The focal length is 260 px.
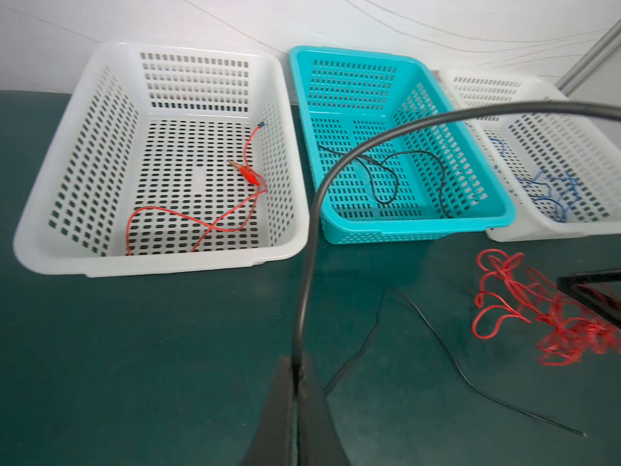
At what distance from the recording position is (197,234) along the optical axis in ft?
1.146

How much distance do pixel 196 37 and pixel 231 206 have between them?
0.279 m

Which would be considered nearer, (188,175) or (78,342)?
(78,342)

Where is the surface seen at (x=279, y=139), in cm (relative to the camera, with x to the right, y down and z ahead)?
(-4.4, -12.1, 35.5)

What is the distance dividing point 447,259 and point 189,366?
1.277 ft

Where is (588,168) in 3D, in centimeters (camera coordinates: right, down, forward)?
(49.8, -10.9, 50.6)

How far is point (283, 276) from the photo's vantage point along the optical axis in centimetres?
35.6

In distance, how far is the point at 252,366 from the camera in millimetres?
299

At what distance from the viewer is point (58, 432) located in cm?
23.4

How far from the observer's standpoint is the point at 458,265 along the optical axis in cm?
42.9

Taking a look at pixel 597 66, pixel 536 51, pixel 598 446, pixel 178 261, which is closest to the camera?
pixel 178 261

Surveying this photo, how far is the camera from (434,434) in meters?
0.311

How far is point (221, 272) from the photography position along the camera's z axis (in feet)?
1.115

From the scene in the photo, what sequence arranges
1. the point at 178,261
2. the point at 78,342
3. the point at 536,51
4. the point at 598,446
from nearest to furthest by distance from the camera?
the point at 178,261, the point at 78,342, the point at 598,446, the point at 536,51

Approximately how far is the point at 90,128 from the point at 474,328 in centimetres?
55.7

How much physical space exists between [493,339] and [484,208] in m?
0.167

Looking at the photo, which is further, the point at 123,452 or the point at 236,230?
the point at 236,230

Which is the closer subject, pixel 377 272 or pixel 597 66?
pixel 377 272

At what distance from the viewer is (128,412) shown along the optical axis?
0.253 metres

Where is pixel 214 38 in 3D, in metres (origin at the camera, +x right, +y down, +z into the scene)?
(-0.162, -0.306, 0.419)

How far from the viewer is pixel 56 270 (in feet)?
0.661

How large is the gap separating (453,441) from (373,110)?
0.517 meters

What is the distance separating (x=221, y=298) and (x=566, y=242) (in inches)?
23.42
